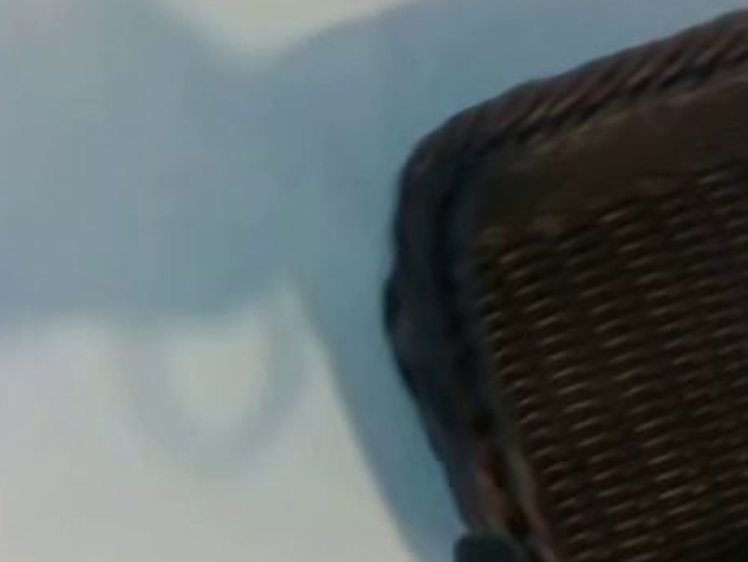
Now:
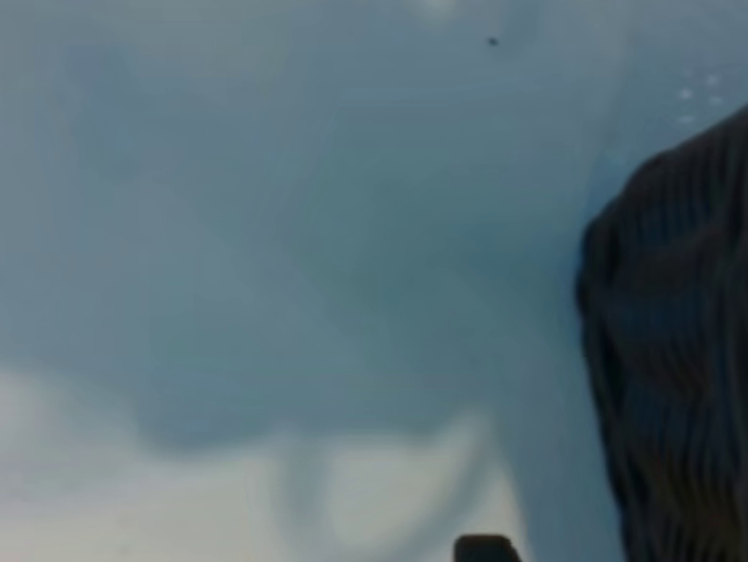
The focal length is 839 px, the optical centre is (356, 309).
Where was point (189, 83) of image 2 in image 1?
[92, 246]
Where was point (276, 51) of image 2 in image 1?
[143, 215]
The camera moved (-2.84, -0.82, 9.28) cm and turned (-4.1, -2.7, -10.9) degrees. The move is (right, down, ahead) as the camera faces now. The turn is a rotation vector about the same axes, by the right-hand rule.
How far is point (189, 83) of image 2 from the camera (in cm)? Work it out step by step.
Match in image 1: (92, 246)
Lens distortion: small
With the camera's turn undone = (92, 246) rotated by (4.1, 2.7, 10.9) degrees = (154, 142)
Parallax in y = 142 - 83 = 59 px
Pixels from centre = 142 - 309 = -167 px
Depth = (focal length * move down - pixels from centre * move ahead) / parallax = (839 * (-0.82) - (-167) * 9.28) / 59 = (-687.98 - (-1549.76)) / 59 = 861.78 / 59 = 14.6 cm
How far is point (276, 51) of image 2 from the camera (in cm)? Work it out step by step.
Match in image 1: (143, 215)
Lens distortion: small
With the camera's turn undone = (143, 215) rotated by (4.1, 2.7, 10.9) degrees = (209, 120)
Parallax in y = 120 - 51 = 69 px
Pixels from centre = 120 - 309 = -189 px
Depth = (focal length * move down - pixels from centre * move ahead) / parallax = (839 * (-0.82) - (-189) * 9.28) / 69 = (-687.98 - (-1753.92)) / 69 = 1065.94 / 69 = 15.4 cm
